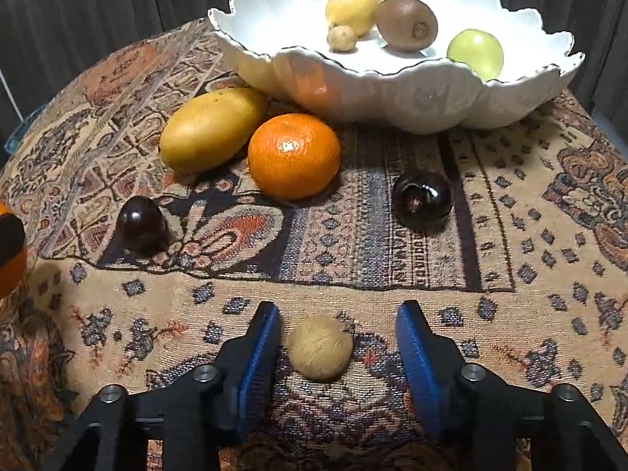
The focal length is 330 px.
**Question:** Drag the white scalloped bowl at (413,100) horizontally toward the nearest side edge of the frame. Which of its sides is at the front, left or right?
(1) right (2) left
**Answer:** (1)

**Question:** A box must be placed so both the yellow mango and the green fruit at (475,52) are to its left in the image. Which one should it sit just beside, the yellow mango or the green fruit at (475,52)?
(1) the green fruit (2) the yellow mango
**Answer:** (1)

**Question:** Treating the picture as a map oriented with north at the top, which is further south: the yellow mango or the small tan round fruit at (320,348)?
(1) the small tan round fruit (2) the yellow mango
**Answer:** (1)

**Question:** From the camera's viewpoint, should the green fruit at (475,52) be moved left or right to close the sideways gap to the small tan round fruit at (320,348)?
(1) left (2) right
**Answer:** (1)

**Question:** If a second camera were placed far out along the first camera's view direction, facing back at it, which object would it see as closer, the small tan round fruit at (320,348) or the kiwi?
(1) the small tan round fruit (2) the kiwi
**Answer:** (2)

**Question:** Suppose the image is mirrored top-to-bottom; is the yellow mango then positioned higher in it than the lemon?
(1) yes (2) no
**Answer:** (1)

